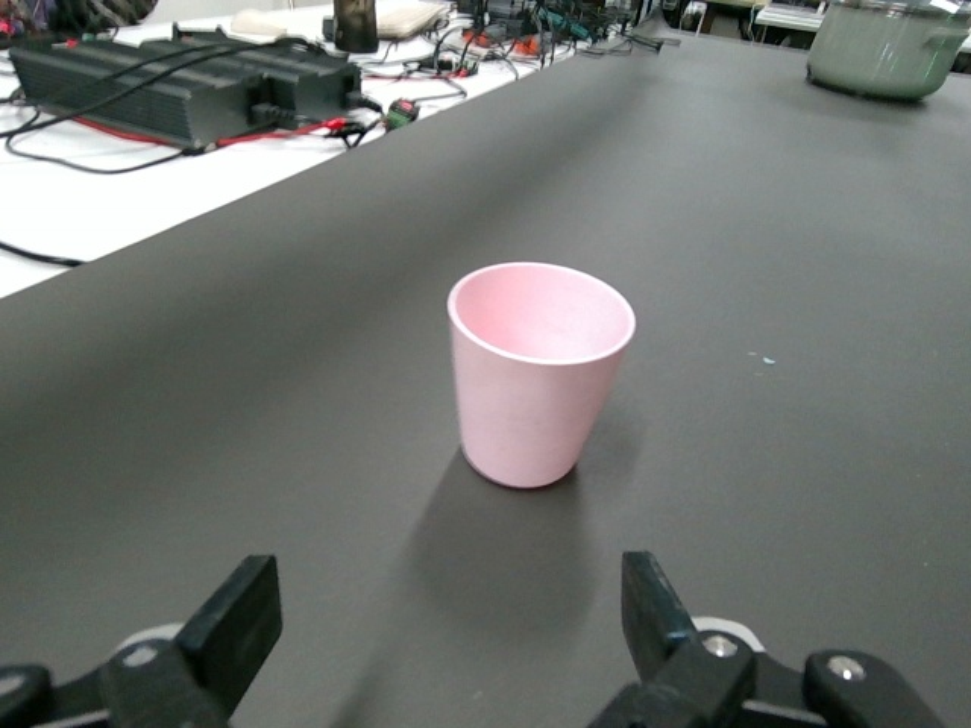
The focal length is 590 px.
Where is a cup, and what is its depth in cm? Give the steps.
Position in the image: (540, 329)
Opposite edges: (536, 263), (557, 479)
Size in pixels = √((557 − 536)² + (479 − 263)²) = 217 px
True size ≈ 9.9 cm
Distance = focal length × true size / size in pixels = 590 × 9.9 / 217 = 26.9 cm
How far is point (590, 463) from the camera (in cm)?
28.7
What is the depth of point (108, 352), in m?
0.320
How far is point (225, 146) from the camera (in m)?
0.607
